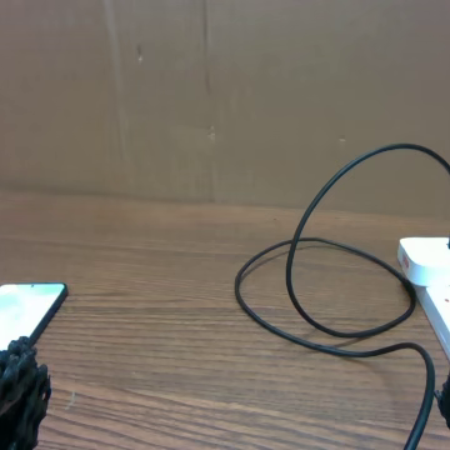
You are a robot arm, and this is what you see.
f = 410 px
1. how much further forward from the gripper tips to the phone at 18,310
~25 cm
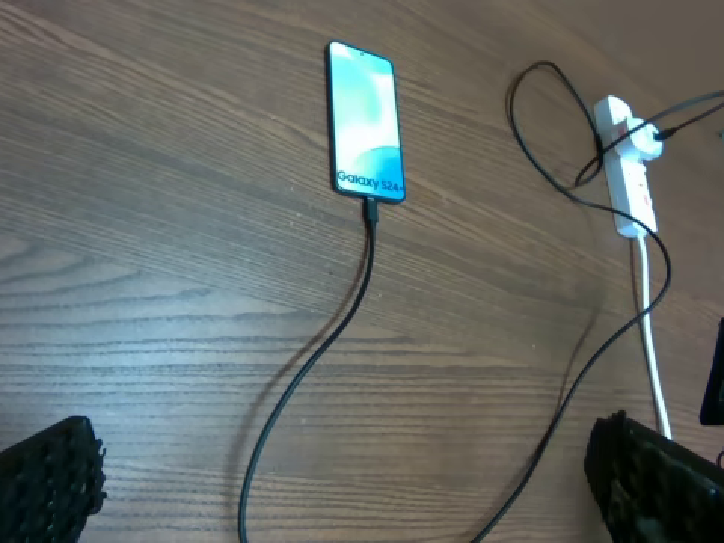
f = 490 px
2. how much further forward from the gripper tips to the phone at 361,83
~43 cm
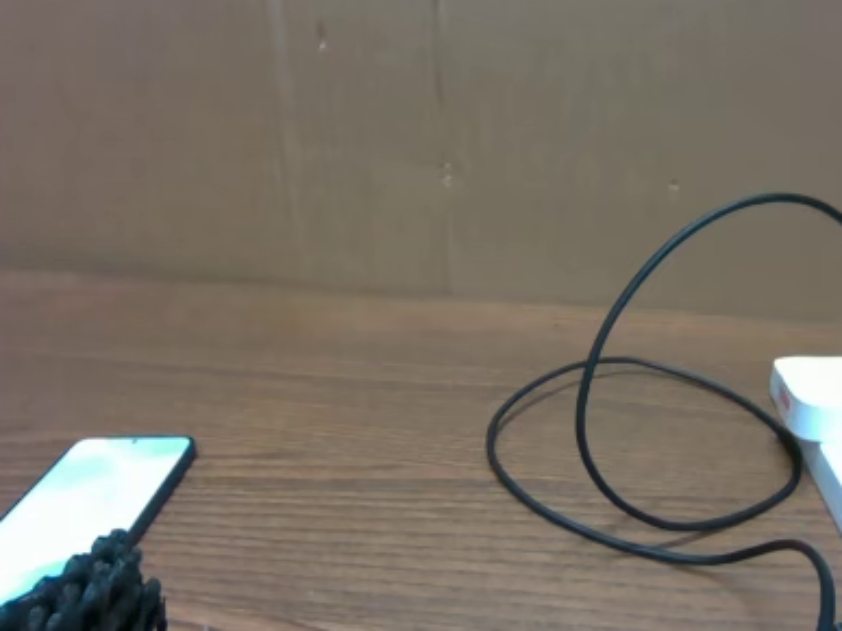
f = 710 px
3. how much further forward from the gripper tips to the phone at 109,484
~25 cm
